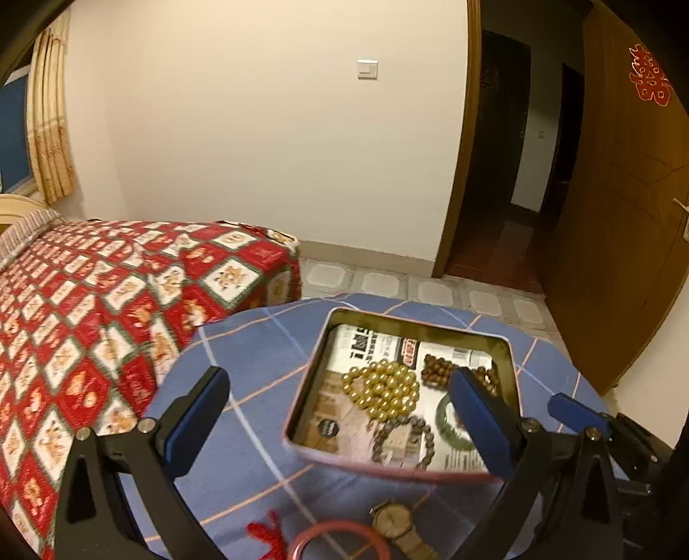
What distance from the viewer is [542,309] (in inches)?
48.03

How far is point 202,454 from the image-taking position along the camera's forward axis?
18.3 cm

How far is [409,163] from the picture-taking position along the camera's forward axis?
3.517 feet

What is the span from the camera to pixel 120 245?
505 mm

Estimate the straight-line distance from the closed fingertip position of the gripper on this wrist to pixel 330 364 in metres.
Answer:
0.14

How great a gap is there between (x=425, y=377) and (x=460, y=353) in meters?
0.06

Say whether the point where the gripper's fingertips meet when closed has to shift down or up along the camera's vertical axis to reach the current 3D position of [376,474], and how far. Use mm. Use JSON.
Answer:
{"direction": "down", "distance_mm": 110}

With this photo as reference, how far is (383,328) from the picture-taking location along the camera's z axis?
10.93 inches

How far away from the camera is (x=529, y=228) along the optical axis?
88.52 inches

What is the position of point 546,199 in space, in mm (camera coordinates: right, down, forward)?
(2410, -1081, 2172)

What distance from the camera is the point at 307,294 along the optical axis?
50.47 inches

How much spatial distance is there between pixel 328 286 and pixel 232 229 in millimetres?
803

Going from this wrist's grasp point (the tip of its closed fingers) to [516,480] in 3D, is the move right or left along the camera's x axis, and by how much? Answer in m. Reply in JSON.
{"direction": "right", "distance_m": 0.046}

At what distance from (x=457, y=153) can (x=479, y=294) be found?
0.76 meters

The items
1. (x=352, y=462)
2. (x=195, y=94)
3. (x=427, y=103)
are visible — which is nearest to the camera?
(x=352, y=462)

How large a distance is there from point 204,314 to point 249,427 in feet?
0.60

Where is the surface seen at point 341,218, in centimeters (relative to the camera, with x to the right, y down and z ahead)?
(2.2, -39.0, 132.7)

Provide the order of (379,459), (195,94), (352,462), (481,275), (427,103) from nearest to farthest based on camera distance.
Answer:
1. (352,462)
2. (379,459)
3. (427,103)
4. (195,94)
5. (481,275)

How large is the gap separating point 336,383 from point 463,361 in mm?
144

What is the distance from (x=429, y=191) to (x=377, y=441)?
1.18m

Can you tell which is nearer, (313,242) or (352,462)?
(352,462)

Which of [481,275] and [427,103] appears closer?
[427,103]

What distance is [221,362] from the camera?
0.848 ft

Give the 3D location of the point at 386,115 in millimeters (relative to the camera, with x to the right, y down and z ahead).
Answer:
(220, -783, 954)

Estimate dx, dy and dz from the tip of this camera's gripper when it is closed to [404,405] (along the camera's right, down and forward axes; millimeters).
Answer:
(62, 68, 91)

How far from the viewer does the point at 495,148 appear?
206.5 centimetres

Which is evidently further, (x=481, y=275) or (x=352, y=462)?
(x=481, y=275)
